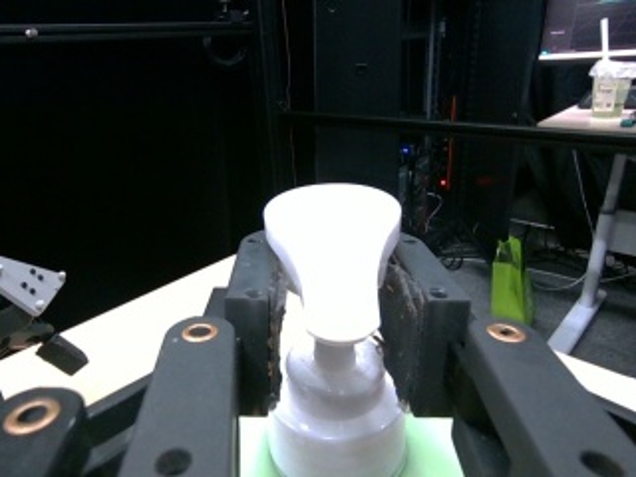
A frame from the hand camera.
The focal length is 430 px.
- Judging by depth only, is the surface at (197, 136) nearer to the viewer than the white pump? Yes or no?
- no
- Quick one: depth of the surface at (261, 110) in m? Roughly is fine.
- roughly 1.6 m
